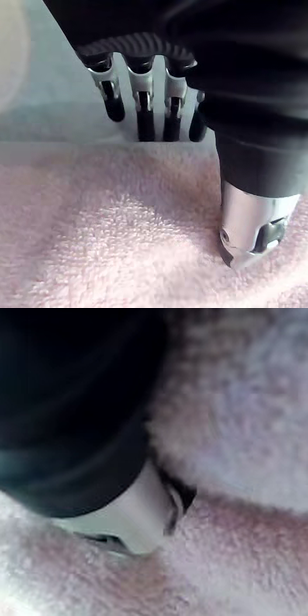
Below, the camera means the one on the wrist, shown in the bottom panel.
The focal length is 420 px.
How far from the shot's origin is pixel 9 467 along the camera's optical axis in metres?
0.073

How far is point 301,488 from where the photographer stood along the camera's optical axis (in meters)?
0.093

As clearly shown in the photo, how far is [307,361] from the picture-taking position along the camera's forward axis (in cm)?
7.6

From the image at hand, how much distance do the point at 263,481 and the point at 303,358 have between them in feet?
0.099

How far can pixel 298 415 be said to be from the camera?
0.081 m

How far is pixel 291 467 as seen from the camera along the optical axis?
0.293 ft

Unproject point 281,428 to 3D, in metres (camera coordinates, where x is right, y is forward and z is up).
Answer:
(0.026, 0.084, 0.007)

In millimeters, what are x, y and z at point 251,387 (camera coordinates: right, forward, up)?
(19, 82, 15)

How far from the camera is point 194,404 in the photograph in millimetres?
87

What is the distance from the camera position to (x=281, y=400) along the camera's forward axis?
81mm

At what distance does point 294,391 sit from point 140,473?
3.7 cm

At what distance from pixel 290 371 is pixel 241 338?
11 mm

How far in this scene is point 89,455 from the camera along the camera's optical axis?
0.077 meters

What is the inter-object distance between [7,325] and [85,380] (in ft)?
0.056

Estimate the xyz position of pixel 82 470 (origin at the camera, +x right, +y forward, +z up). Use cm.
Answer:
(-1.3, 8.0, -0.2)

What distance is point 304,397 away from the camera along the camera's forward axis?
0.079m
